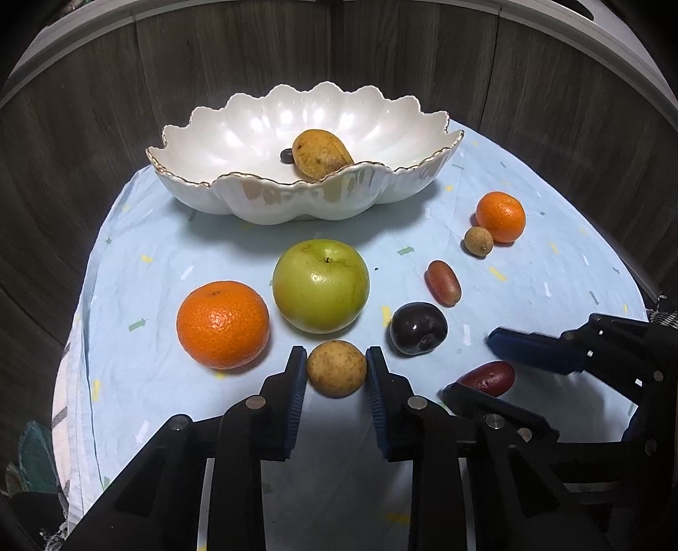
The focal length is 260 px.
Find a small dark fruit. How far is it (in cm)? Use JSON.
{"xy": [418, 329], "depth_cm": 11.7}
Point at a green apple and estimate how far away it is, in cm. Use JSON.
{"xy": [321, 278], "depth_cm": 11.1}
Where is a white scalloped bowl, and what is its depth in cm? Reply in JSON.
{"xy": [220, 163], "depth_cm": 23.7}
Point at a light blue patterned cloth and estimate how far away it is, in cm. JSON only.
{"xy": [335, 496], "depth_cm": 8.7}
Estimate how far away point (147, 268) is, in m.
0.162
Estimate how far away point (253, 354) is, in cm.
11.4
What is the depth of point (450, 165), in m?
0.261
